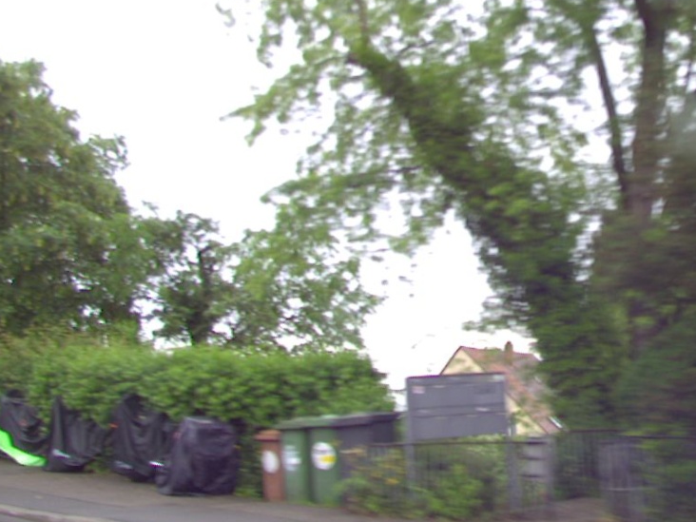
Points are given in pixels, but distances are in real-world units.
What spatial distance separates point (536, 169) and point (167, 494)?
20.2ft

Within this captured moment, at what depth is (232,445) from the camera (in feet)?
39.4

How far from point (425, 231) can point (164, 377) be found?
395cm

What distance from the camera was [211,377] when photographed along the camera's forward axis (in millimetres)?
12323

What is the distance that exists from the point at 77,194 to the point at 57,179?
508 millimetres

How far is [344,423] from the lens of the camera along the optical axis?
410 inches

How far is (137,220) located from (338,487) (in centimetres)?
1238

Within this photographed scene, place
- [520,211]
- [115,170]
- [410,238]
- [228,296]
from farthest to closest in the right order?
[115,170] → [228,296] → [410,238] → [520,211]

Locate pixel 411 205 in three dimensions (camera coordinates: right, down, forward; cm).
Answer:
(114, -92, 1663)

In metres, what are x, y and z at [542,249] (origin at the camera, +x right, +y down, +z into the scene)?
(2.71, -0.16, 13.10)

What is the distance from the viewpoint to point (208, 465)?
38.6 feet

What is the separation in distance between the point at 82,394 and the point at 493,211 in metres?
6.61

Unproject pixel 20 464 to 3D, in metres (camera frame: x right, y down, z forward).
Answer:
(-5.01, 3.14, 15.79)

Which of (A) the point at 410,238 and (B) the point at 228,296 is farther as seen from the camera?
(B) the point at 228,296

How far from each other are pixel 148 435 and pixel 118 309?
9.09 metres

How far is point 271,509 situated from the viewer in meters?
11.3

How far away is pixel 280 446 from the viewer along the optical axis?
11685 mm

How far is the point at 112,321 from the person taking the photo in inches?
879

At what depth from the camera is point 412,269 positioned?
1529cm

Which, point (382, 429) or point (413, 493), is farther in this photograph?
point (382, 429)

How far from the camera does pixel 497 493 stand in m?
10.5

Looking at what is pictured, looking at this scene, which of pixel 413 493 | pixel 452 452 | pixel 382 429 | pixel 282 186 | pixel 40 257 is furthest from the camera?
pixel 40 257

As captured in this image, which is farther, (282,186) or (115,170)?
(115,170)
